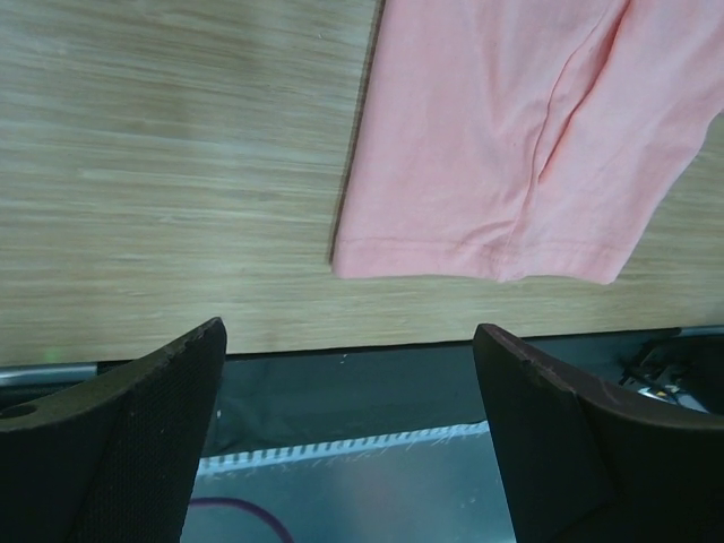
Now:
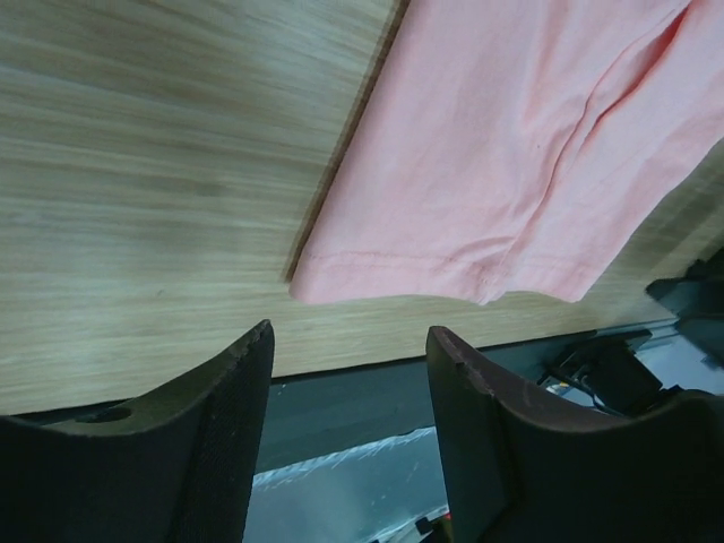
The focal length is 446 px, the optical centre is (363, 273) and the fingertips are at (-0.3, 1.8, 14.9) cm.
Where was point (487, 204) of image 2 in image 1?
[478, 194]
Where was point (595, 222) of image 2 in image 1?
[609, 206]
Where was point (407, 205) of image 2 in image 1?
[410, 199]
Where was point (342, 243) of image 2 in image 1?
[363, 231]
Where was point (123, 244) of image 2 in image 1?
[218, 235]
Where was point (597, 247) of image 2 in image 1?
[618, 229]
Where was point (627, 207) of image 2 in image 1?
[639, 190]
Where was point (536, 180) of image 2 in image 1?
[521, 171]
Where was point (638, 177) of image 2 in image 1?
[641, 161]
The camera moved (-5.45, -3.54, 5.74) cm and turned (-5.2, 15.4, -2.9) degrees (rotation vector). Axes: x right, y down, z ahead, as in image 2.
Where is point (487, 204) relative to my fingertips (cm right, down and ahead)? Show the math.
Same point in image 1: (478, 194)
Lens distortion: small
Without the rotation = (478, 194) rotated by (5.2, -15.4, 2.9) degrees = (361, 157)
Disparity in x = 361 − 487 = -126 px
Pixels from centre = 361 − 363 = -2 px
Depth = (focal length × move right − pixels from centre × move ahead) / disparity = (446 × (-5.45) − (-2) × 5.74) / (-126) = (-2430.7 − (-11.48)) / (-126) = -2419.22 / (-126) = 19.2 cm
Right of the camera = (x − centre x) × depth / focal length = (487 − 363) × 19.2 / 446 = 5.3 cm
Down from the camera = (y − centre y) × depth / focal length = (204 − 273) × 19.2 / 446 = -3.0 cm
Offset = (right, down, depth) − fingertips = (5.3, -3.0, 19.2) − (-0.3, 1.8, 14.9) = (5.6, -4.8, 4.3) cm
Between the fingers? no
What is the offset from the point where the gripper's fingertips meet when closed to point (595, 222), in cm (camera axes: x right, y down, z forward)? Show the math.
Same point in image 1: (609, 206)
Lens distortion: small
Without the rotation = (609, 206) rotated by (5.2, -15.4, 2.9) degrees = (476, 181)
Disparity in x = 476 − 595 = -119 px
Pixels from centre = 476 − 363 = 113 px
Depth = (focal length × move right − pixels from centre × move ahead) / disparity = (446 × (-5.45) − 113 × 5.74) / (-119) = (-2430.7 − 648.62) / (-119) = -3079.32 / (-119) = 25.9 cm
Right of the camera = (x − centre x) × depth / focal length = (595 − 363) × 25.9 / 446 = 13.5 cm
Down from the camera = (y − centre y) × depth / focal length = (222 − 273) × 25.9 / 446 = -3.0 cm
Offset = (right, down, depth) − fingertips = (13.5, -3.0, 25.9) − (-0.3, 1.8, 14.9) = (13.8, -4.8, 11.0) cm
Between the fingers? no
